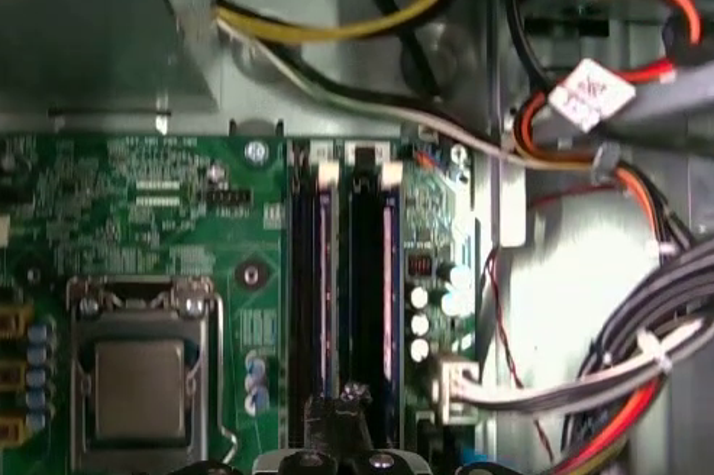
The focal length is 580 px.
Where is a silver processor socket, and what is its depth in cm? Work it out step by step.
Position in the image: (141, 391)
Endpoints: (139, 341), (139, 442)
Apparent size = 442 − 341 = 101 px
True size ≈ 3.4 cm
Distance from the camera = focal length × true size / apparent size = 580 × 3.4 / 101 = 19.5 cm
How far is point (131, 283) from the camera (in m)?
0.197
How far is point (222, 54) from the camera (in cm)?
21.4
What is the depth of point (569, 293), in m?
0.225
